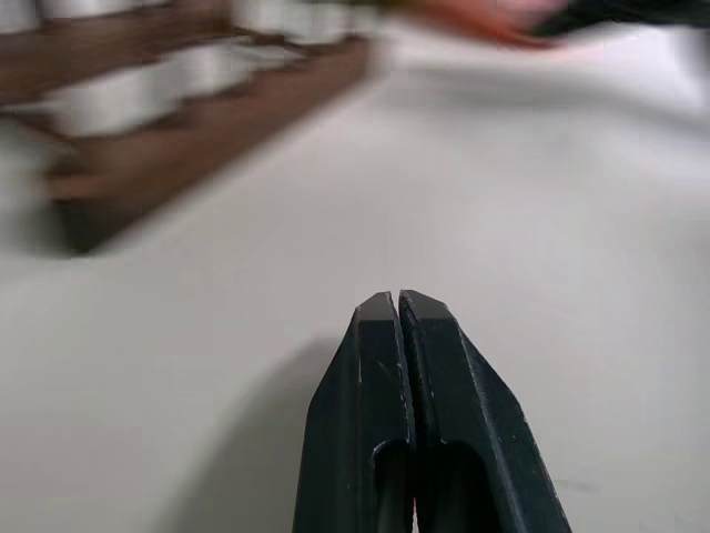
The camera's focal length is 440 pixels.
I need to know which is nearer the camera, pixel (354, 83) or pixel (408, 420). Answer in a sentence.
I'd say pixel (408, 420).
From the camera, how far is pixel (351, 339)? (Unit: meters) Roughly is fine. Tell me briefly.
Estimated at 0.07m.
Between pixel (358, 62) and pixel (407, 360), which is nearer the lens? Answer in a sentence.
Pixel (407, 360) sits closer.
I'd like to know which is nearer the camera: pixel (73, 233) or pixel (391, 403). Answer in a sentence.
Pixel (391, 403) is in front.
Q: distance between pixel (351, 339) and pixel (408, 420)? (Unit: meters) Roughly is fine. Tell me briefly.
0.02m
